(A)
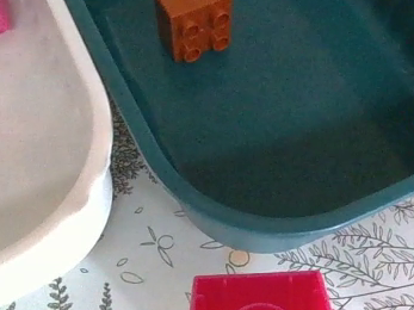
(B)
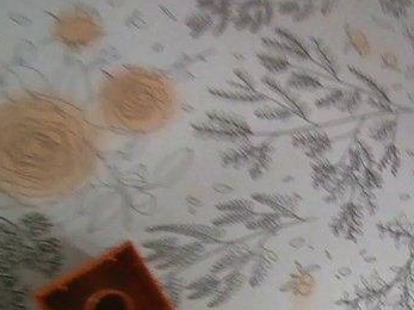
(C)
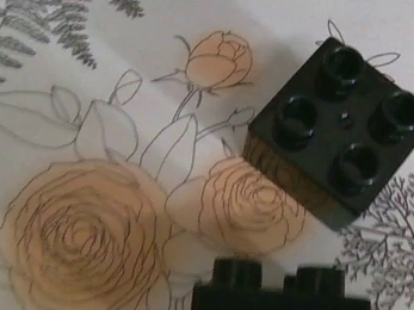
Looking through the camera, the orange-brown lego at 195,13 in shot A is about 0.222 m away.
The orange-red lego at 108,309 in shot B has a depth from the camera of 0.137 m.
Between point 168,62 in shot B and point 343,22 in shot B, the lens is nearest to point 168,62 in shot B.
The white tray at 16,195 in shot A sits 0.211 m from the camera.
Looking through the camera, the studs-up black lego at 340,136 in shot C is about 0.100 m away.
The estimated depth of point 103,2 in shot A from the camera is 0.263 m.
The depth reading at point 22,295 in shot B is 0.152 m.
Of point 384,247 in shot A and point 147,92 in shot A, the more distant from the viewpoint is point 147,92 in shot A.
